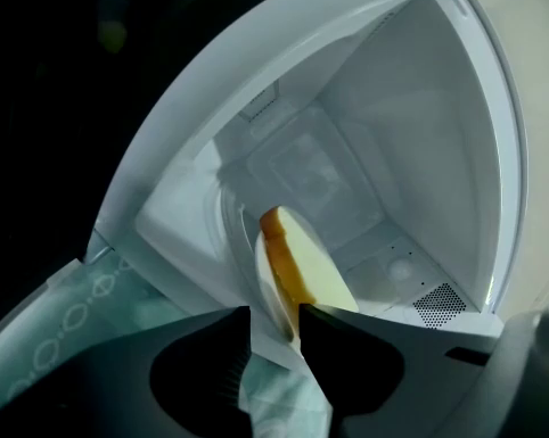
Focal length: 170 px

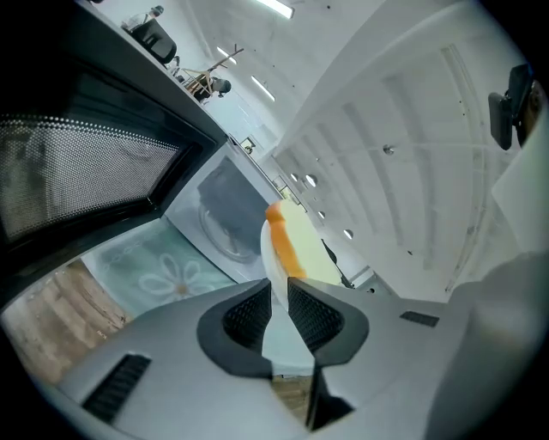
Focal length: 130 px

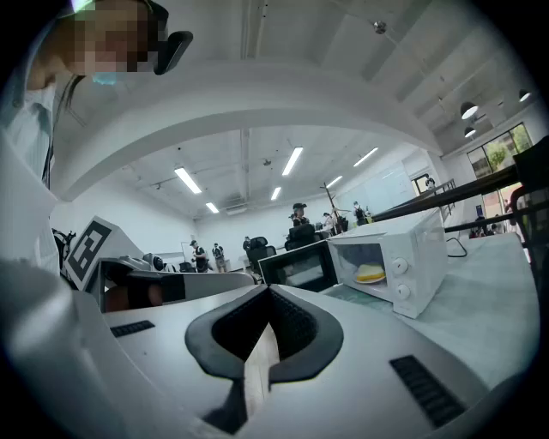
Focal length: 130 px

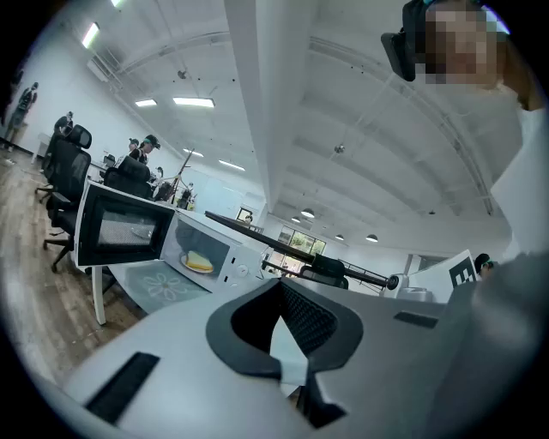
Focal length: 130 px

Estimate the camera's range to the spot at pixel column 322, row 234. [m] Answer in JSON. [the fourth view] {"estimate_m": 5.76}
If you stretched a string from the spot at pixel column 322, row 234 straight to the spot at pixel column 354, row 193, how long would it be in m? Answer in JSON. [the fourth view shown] {"estimate_m": 2.57}
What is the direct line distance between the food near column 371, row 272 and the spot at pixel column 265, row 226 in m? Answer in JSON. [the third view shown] {"estimate_m": 4.99}
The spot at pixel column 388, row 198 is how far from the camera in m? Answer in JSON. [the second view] {"estimate_m": 2.93}
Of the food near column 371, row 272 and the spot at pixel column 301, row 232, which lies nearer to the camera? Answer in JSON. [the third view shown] {"estimate": "food near column 371, row 272"}
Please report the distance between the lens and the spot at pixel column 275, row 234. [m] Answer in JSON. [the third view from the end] {"estimate_m": 0.13}
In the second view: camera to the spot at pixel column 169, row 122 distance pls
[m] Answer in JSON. {"estimate_m": 0.09}
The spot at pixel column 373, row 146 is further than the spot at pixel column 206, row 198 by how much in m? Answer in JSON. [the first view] {"estimate_m": 0.09}
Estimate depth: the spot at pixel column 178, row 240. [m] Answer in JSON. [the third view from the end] {"estimate_m": 0.27}
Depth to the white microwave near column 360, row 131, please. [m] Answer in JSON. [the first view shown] {"estimate_m": 0.23}
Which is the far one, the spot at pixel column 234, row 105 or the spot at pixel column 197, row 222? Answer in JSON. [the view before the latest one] {"estimate": "spot at pixel column 197, row 222"}
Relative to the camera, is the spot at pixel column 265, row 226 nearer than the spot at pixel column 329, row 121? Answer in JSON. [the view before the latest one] {"estimate": false}
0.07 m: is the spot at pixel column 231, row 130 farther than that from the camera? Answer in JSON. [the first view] {"estimate": true}
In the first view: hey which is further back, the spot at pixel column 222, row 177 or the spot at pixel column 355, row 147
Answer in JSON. {"estimate": "spot at pixel column 355, row 147"}
